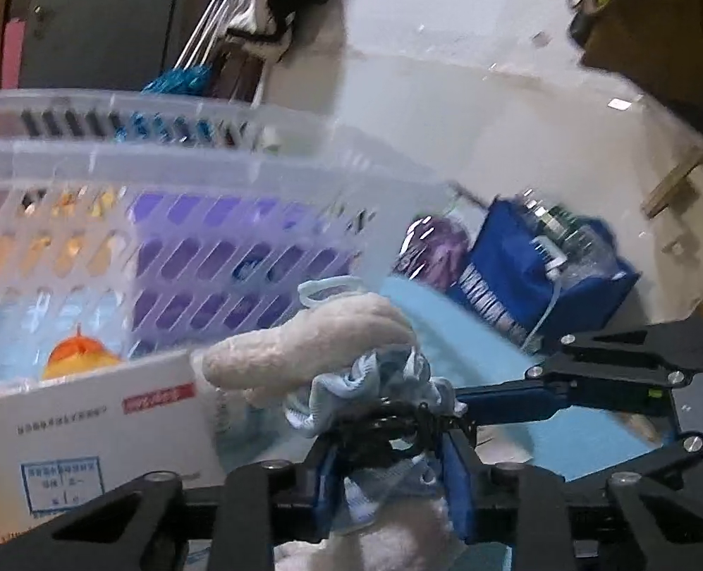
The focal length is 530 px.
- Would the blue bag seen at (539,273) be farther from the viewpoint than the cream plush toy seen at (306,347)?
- Yes
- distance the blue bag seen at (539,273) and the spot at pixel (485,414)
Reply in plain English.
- The blue bag seen at (539,273) and the spot at pixel (485,414) are 21.6in apart.
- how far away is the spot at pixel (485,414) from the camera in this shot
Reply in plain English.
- The spot at pixel (485,414) is at a depth of 8.5in.
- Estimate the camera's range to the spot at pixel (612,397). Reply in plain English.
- From the lens, the spot at pixel (612,397) is about 7.7in away.
